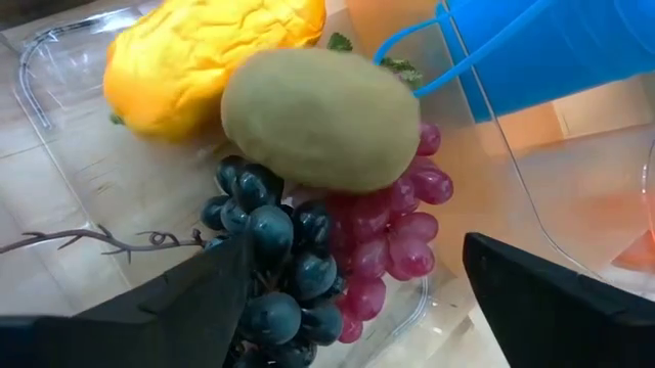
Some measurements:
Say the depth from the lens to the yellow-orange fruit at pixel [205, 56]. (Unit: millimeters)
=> Its depth is about 126 mm.
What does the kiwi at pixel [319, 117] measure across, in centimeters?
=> I'd estimate 4.8 cm.
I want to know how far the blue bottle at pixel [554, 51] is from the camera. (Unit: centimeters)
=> The blue bottle at pixel [554, 51] sits about 12.4 cm away.
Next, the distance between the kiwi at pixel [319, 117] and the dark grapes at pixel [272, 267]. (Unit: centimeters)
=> About 5.3 cm, straight-line.
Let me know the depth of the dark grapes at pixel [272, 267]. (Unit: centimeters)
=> Roughly 11.3 cm.
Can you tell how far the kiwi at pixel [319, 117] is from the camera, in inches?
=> Estimated at 4.2 in.
